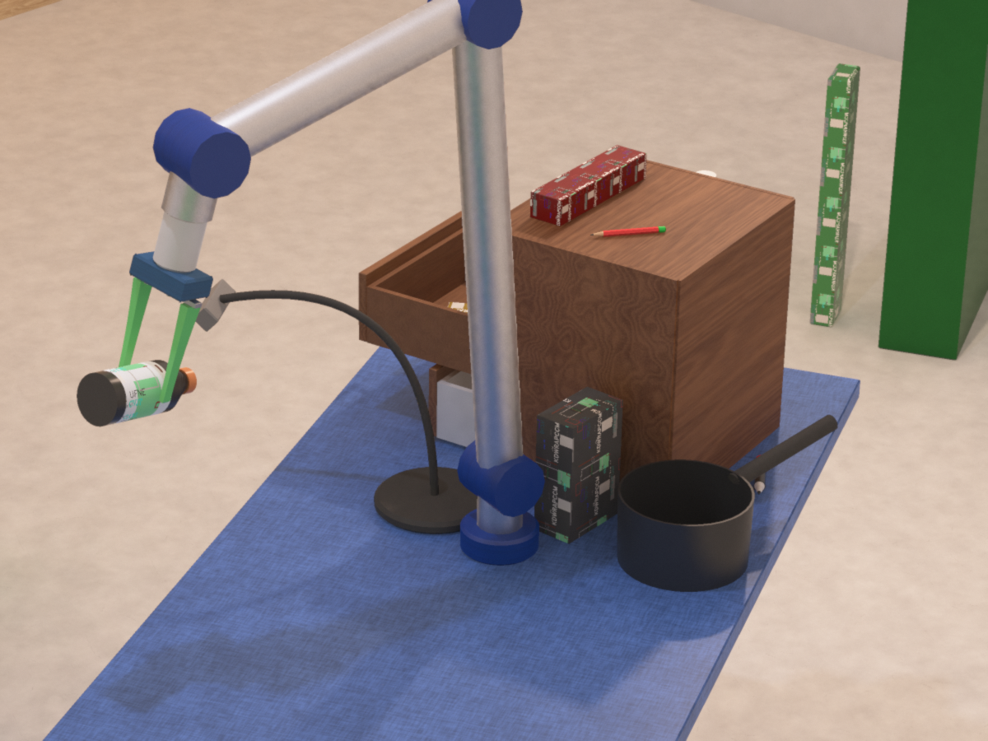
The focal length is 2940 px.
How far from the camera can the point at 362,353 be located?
5.88m

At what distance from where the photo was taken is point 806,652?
4.91 metres

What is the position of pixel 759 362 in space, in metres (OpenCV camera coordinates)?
(0.352, -0.010, 3.900)

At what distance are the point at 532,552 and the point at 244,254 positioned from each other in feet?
8.92

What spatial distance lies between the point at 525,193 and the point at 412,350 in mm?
2732

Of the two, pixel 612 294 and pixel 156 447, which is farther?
pixel 156 447

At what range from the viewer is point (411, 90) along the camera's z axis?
23.525 feet

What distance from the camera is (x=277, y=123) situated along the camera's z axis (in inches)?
126.28

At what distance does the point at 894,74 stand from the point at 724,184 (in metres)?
3.53

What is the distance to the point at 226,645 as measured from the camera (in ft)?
11.45

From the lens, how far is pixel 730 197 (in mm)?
3865

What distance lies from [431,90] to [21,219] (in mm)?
1198

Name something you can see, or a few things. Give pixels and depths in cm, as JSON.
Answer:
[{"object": "pot", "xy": [695, 503], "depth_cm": 374.6}]

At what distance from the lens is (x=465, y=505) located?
12.354 ft

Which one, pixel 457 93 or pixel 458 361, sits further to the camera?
pixel 458 361

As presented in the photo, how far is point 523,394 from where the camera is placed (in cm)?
382.9

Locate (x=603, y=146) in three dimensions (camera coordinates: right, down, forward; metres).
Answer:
(0.255, -0.525, 6.877)

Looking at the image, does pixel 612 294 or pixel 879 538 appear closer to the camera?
pixel 612 294
